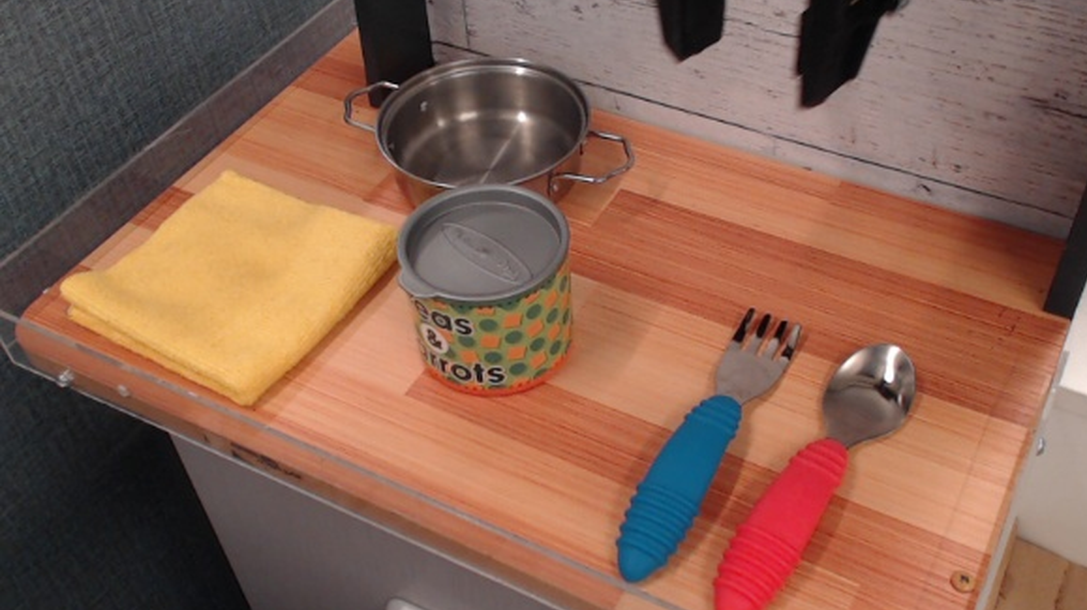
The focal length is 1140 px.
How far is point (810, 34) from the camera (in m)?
0.370
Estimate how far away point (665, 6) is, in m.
0.405
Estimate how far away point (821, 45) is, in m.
0.370
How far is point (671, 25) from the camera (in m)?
0.409
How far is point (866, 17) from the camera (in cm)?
36.9
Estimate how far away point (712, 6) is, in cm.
41.7
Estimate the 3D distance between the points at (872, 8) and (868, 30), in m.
0.023
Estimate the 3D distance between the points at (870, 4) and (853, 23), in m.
0.008
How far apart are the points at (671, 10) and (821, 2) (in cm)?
6.3
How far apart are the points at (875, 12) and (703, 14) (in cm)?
6.6
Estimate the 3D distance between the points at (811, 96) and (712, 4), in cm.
5.8
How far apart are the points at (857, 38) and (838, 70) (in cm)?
2.1
